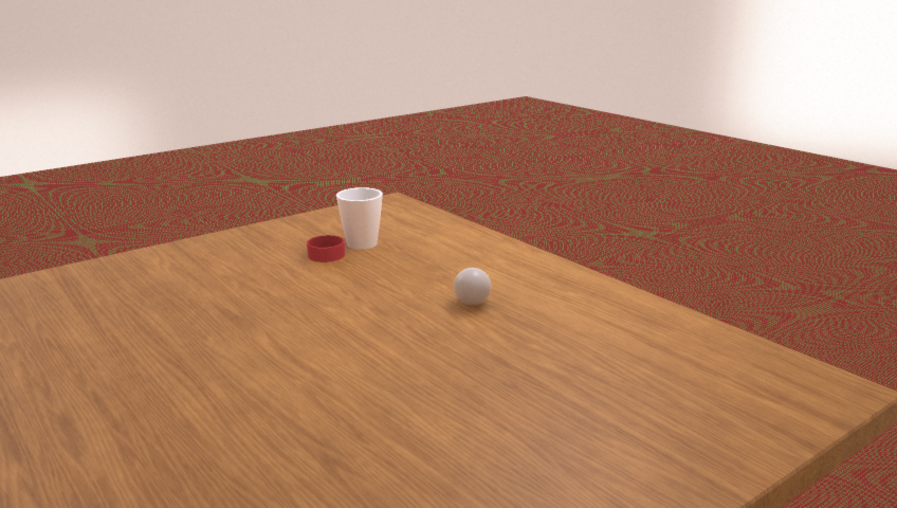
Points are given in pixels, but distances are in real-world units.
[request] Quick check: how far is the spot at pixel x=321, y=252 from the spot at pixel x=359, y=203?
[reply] approximately 8.1 centimetres
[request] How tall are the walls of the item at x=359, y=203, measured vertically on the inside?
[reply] approximately 6.9 centimetres
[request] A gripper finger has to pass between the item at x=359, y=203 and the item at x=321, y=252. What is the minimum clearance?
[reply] approximately 1.2 centimetres
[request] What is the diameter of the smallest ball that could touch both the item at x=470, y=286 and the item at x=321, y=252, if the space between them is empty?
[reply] approximately 19.9 centimetres
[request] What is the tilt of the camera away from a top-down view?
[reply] approximately 69°
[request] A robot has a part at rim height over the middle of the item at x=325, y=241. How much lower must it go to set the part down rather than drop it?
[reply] approximately 1.6 centimetres
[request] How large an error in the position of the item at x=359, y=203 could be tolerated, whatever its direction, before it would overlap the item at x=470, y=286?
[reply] approximately 19.8 centimetres
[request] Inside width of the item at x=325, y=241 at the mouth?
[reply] approximately 4.6 centimetres
